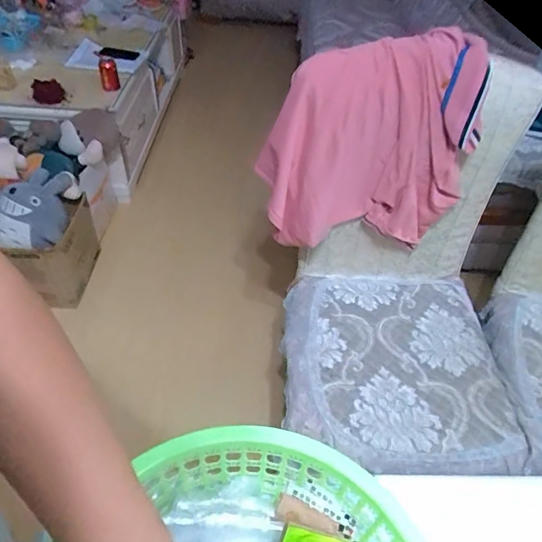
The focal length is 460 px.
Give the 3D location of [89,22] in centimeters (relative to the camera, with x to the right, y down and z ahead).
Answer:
(-83.2, -113.9, 211.9)

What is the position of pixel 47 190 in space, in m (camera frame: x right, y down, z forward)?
(-0.711, -0.255, 1.473)

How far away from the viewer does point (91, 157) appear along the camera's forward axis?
1.574 metres

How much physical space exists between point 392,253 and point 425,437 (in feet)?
1.395

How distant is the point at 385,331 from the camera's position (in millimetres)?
1043

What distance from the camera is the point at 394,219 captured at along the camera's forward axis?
3.394 feet

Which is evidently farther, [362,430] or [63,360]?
[362,430]

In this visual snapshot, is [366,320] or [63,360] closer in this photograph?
[63,360]

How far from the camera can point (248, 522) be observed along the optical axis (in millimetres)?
423

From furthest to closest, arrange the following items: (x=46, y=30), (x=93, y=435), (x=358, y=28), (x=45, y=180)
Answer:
1. (x=358, y=28)
2. (x=46, y=30)
3. (x=45, y=180)
4. (x=93, y=435)

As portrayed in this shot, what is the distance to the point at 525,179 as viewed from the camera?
1381mm

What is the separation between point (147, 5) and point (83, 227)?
128.1 centimetres

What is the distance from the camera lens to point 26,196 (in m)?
1.432

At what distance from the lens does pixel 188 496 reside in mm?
451

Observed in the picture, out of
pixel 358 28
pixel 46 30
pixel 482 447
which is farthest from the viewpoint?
pixel 358 28

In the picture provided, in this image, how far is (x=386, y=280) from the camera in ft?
3.736

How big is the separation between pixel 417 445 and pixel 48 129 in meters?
1.545

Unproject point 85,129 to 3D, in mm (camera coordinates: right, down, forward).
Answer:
(-645, -492, 1609)

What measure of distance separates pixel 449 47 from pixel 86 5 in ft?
6.228

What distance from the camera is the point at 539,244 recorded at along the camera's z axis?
103.9 centimetres

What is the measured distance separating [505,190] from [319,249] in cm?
68.7

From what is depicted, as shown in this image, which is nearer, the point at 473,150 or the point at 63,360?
the point at 63,360

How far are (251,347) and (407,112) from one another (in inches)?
49.82
